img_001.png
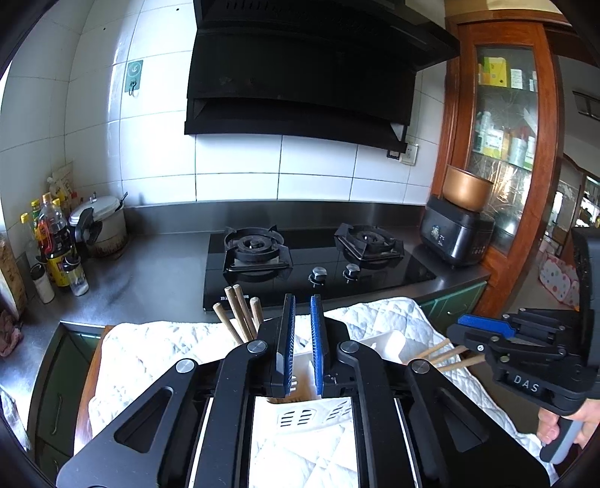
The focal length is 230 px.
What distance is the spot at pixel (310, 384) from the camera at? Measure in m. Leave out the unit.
0.251
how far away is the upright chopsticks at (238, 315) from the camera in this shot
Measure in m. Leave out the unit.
0.203
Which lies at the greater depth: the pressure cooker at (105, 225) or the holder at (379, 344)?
pressure cooker
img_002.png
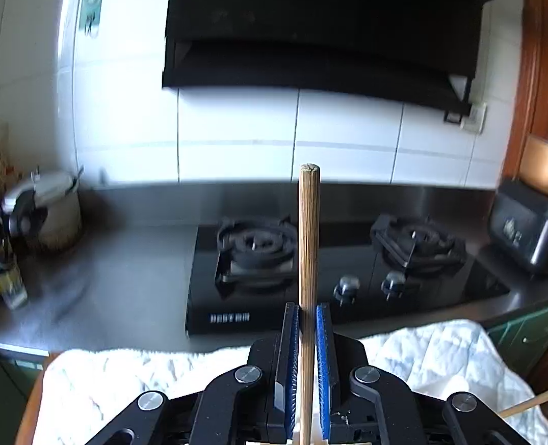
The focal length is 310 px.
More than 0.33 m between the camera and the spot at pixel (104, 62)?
yep
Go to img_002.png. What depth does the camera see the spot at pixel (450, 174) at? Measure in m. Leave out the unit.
0.979
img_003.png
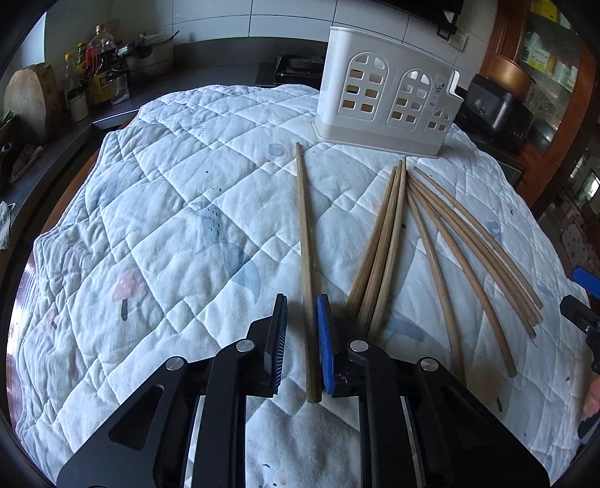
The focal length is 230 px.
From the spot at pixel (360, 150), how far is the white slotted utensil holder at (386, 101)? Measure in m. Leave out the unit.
0.070
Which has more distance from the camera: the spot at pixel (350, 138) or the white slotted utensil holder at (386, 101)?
spot at pixel (350, 138)
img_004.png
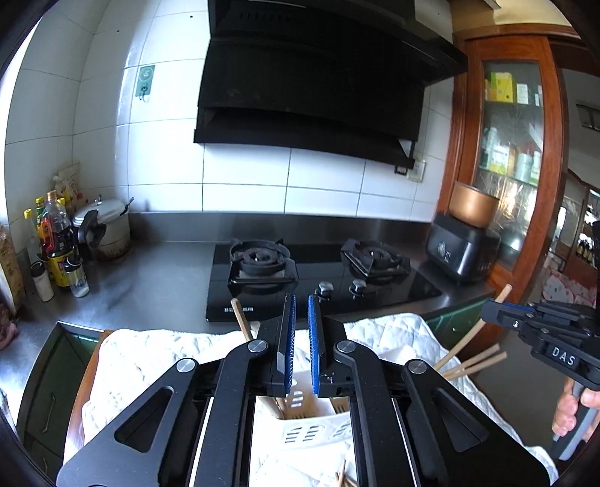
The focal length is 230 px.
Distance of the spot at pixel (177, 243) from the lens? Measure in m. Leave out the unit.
0.804
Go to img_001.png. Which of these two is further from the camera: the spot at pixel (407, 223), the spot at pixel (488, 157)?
spot at pixel (407, 223)
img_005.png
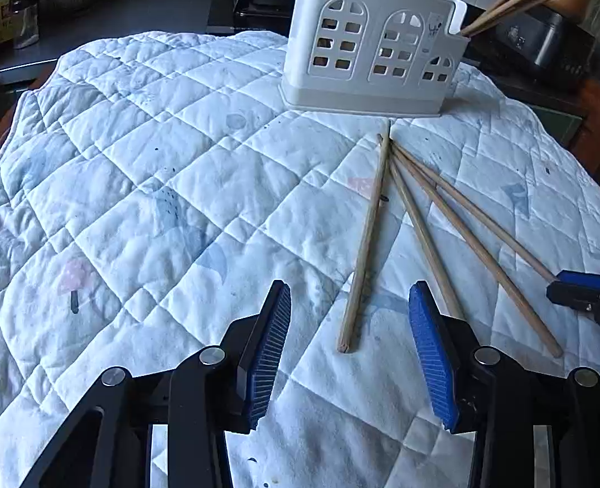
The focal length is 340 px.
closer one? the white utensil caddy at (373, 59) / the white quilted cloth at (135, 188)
white quilted cloth
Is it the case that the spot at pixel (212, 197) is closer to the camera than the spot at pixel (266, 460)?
nope
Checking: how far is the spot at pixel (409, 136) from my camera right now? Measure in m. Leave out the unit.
0.322
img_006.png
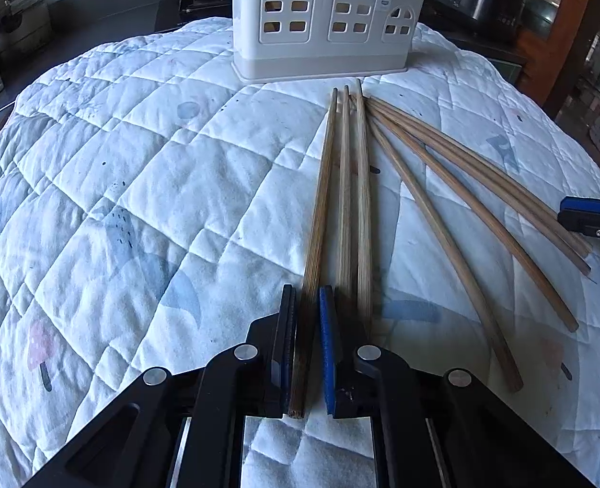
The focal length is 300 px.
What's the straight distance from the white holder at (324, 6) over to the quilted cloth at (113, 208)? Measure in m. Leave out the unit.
0.222
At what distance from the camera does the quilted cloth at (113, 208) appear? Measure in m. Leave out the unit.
0.148
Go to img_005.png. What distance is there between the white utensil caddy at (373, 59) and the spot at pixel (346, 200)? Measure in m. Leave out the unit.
0.157
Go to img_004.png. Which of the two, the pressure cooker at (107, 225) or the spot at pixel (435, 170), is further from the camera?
spot at pixel (435, 170)
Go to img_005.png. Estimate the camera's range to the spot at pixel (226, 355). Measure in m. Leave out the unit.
0.084
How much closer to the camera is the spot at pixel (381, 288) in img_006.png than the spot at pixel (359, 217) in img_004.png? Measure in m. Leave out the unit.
0.867
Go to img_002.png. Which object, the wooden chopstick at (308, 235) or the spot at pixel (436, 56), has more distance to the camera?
spot at pixel (436, 56)
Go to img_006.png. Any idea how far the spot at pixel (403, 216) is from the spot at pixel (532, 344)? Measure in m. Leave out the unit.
0.108
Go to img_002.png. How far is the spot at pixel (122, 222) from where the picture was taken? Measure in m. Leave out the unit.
0.861
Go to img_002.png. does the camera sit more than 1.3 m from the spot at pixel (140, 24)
nope
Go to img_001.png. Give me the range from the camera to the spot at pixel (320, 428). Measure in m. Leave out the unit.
0.259
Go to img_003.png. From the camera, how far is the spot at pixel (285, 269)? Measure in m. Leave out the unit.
0.147
